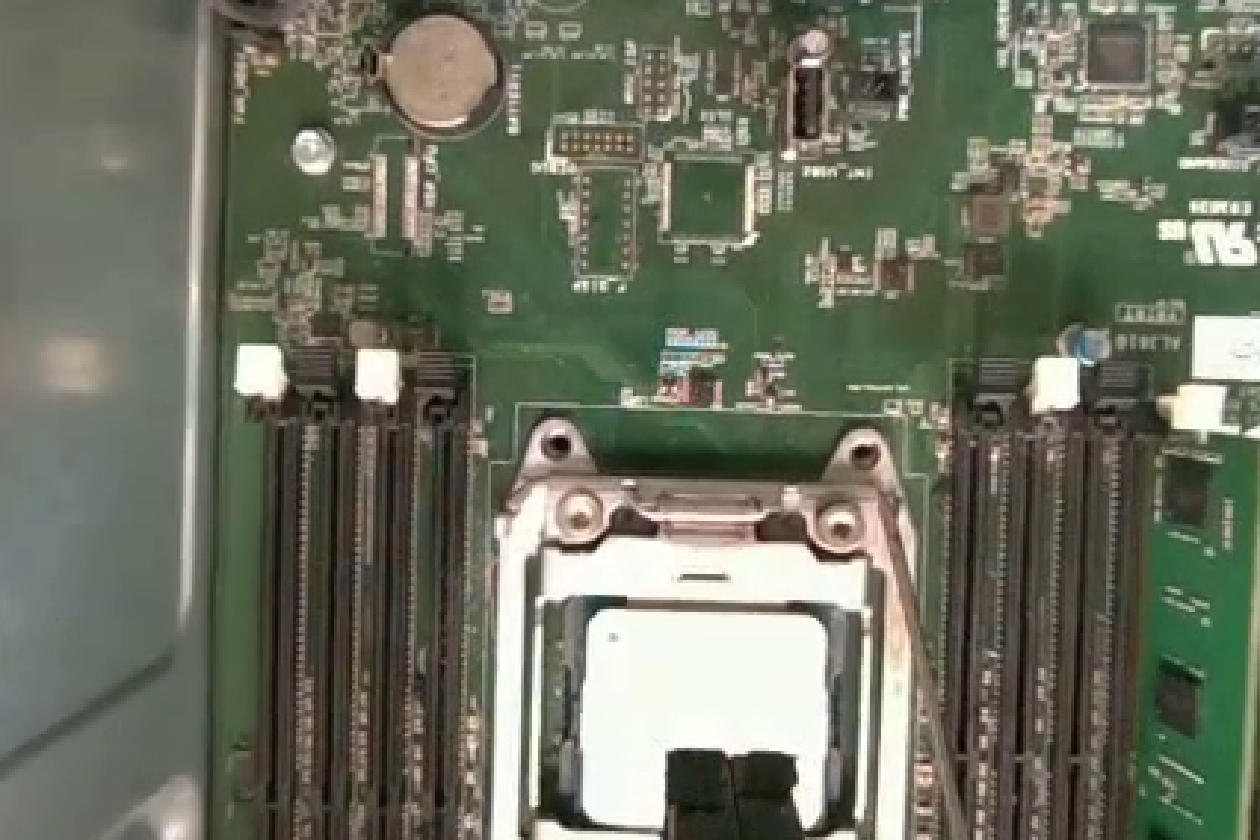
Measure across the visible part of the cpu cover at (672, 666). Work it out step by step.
Actual span ≈ 7.9 cm
Edges: (494, 662), (932, 673)
Span in the image = √((932 - 494)² + (673 - 662)²) = 438 px
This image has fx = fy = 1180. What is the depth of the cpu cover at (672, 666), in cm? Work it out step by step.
Distance = focal length · actual span / span in the image = 1180 · 7.9 / 438 = 21.3 cm
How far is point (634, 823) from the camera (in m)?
0.207
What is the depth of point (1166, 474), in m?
0.201
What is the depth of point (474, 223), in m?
0.215
